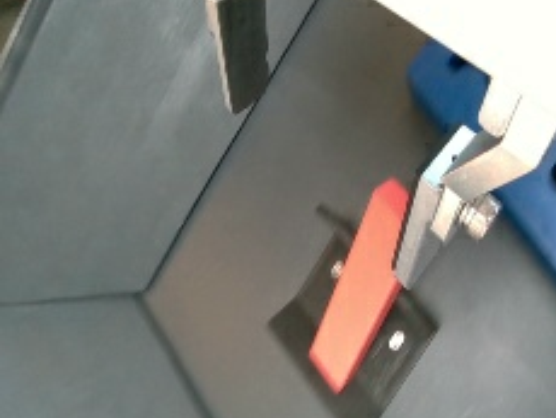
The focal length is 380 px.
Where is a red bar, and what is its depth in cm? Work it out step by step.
Position in the image: (368, 288)
Endpoints: (342, 276), (396, 298)
Size in pixels = √((396 − 342)² + (298 − 276)²) = 58 px
True size ≈ 4.4 cm
Depth = focal length × true size / size in pixels = 380 × 4.4 / 58 = 28.8 cm
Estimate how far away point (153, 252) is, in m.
0.460
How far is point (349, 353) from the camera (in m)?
0.319
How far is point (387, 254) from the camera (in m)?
0.265
